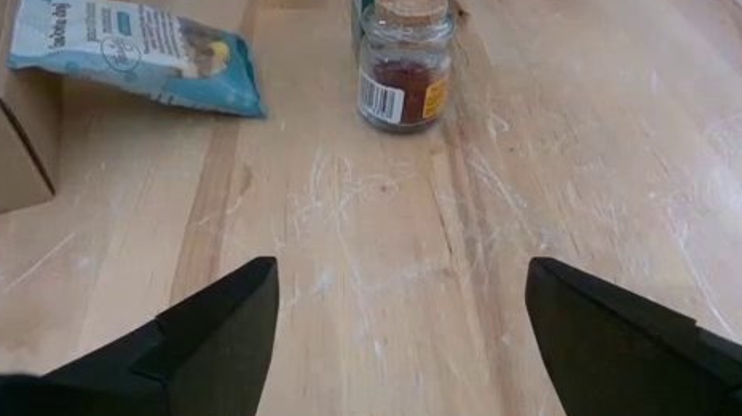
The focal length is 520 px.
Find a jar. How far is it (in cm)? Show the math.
Location: (406, 19)
Edge pixels: (359, 53), (451, 60)
Apparent span = √((451 - 359)² + (60 - 53)²) = 92 px
Real span ≈ 4.0 cm
Distance = focal length × real span / apparent span = 520 × 4.0 / 92 = 22.6 cm
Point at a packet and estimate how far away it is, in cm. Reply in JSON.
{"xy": [118, 43], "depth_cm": 21.6}
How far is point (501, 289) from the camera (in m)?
0.188
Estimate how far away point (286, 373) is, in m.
0.166
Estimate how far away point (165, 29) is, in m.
0.239
